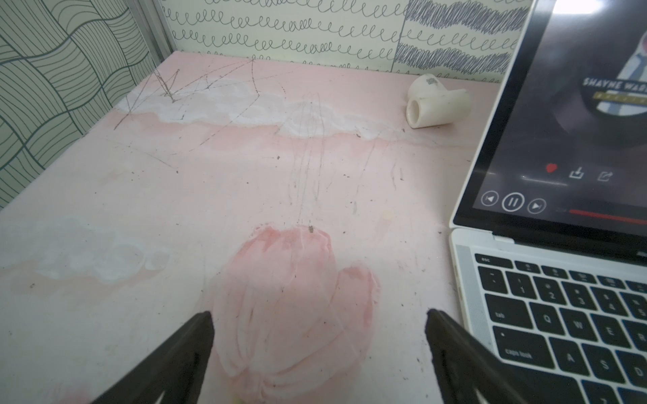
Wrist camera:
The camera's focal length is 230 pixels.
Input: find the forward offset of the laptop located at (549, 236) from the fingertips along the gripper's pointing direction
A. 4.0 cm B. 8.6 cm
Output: B
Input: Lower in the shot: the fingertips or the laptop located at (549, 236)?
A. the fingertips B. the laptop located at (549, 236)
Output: A
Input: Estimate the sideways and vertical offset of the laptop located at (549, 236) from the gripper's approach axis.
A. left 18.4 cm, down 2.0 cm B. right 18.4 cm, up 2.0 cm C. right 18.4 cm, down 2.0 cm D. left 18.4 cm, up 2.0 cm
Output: C
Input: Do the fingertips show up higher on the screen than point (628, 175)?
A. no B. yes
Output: A
